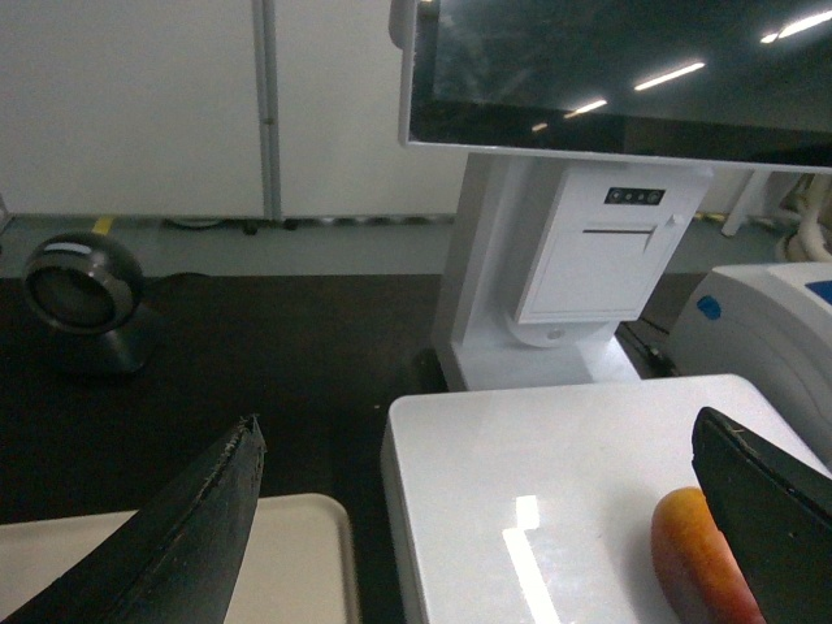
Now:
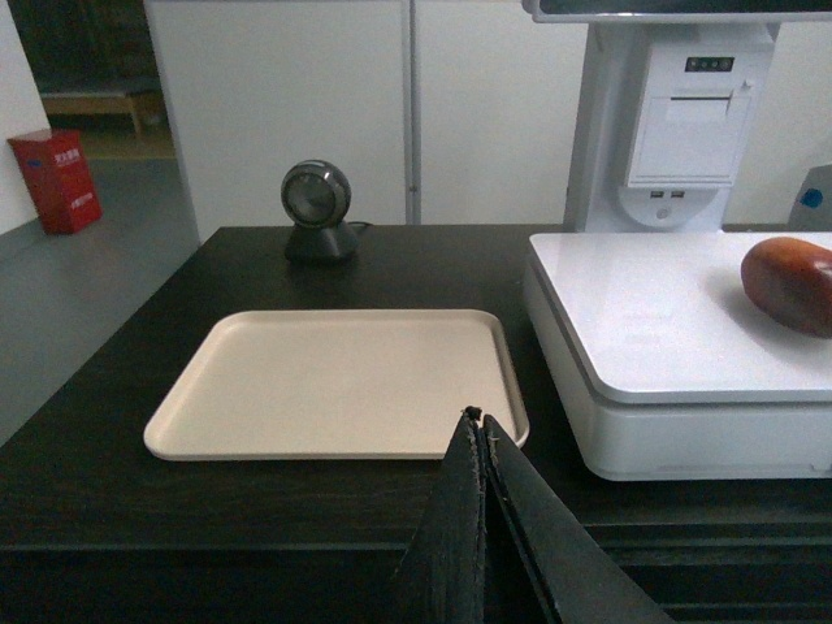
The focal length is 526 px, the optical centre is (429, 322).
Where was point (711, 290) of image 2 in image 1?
[613, 545]
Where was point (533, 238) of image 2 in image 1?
[394, 408]
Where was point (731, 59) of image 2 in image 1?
[661, 191]
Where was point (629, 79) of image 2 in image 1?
[532, 198]
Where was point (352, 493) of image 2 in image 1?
out of view
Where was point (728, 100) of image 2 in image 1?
[649, 234]
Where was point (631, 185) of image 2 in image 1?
[523, 321]
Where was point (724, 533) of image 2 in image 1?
out of view
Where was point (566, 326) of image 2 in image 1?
out of view
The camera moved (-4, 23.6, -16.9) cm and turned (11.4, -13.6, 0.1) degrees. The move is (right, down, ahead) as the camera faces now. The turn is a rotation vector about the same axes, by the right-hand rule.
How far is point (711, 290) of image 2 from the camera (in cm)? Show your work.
Match in image 1: (613, 545)
Lens distortion: small
With the camera's turn undone = (613, 545) rotated by (-11.4, 13.6, -0.1) degrees = (806, 724)
Parallax in y = 724 - 290 = 434 px
Pixels from centre = 724 - 322 = 402 px
Depth = (focal length * move down - pixels from centre * move ahead) / parallax = (526 * 23.6 - 402 * (-16.9)) / 434 = (12413.6 - (-6793.8)) / 434 = 19207.4 / 434 = 44.3 cm
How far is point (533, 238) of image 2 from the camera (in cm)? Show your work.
Match in image 1: (394, 408)
Lens distortion: small
With the camera's turn undone = (394, 408) rotated by (-11.4, 13.6, -0.1) degrees = (522, 523)
Parallax in y = 523 - 238 = 285 px
Pixels from centre = 523 - 322 = 201 px
Depth = (focal length * move down - pixels from centre * move ahead) / parallax = (526 * 23.6 - 201 * (-16.9)) / 285 = (12413.6 - (-3396.9)) / 285 = 15810.5 / 285 = 55.5 cm
